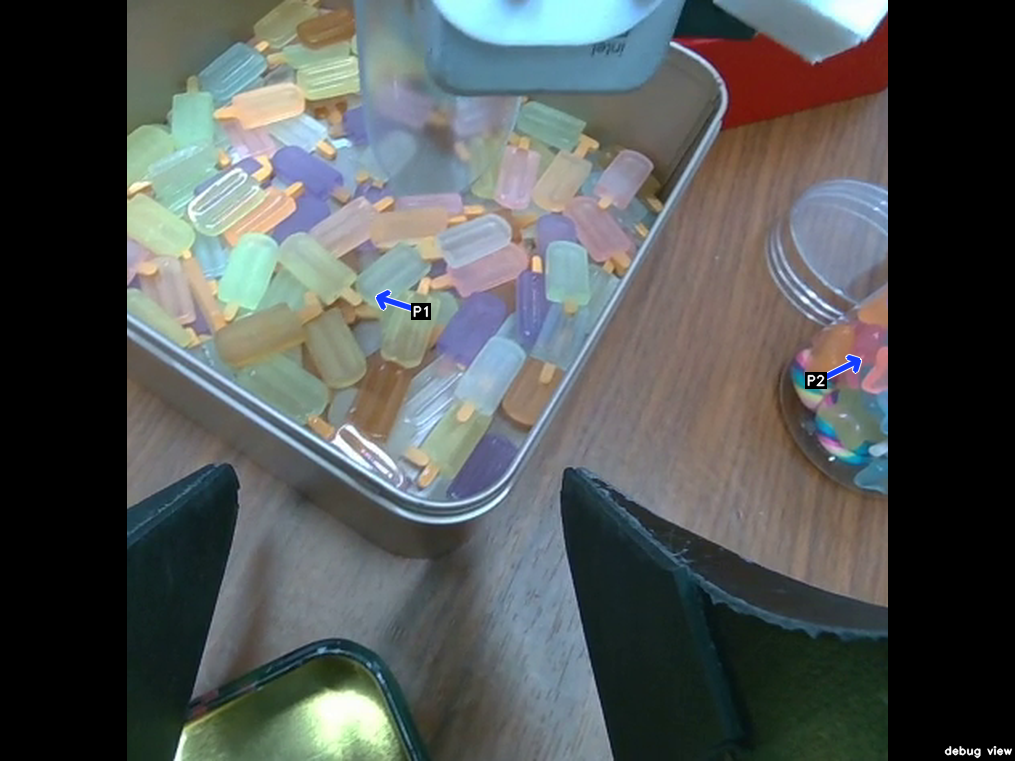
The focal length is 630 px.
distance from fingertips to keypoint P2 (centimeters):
15.2
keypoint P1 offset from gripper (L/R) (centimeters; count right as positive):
-1.1
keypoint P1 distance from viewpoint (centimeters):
21.6
